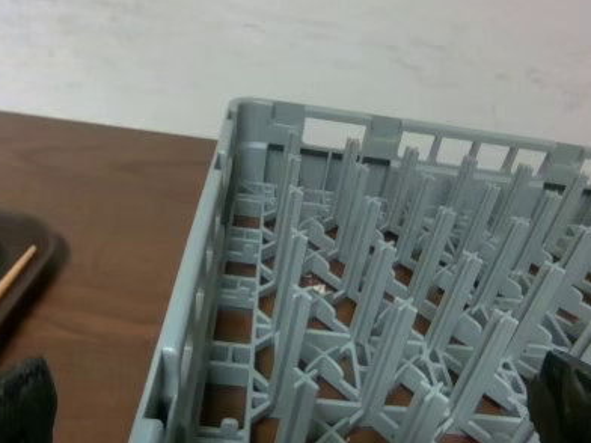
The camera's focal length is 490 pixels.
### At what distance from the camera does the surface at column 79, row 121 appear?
59 centimeters

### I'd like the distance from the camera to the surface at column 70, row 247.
38 centimeters

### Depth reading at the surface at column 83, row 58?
56 centimeters

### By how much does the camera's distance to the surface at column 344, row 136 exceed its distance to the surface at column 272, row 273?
12 centimeters

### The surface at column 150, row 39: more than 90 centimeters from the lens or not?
no

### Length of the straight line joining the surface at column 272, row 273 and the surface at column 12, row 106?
43 centimeters

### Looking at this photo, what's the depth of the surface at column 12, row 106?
58 centimeters

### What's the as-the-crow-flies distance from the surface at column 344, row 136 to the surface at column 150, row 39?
25 centimeters

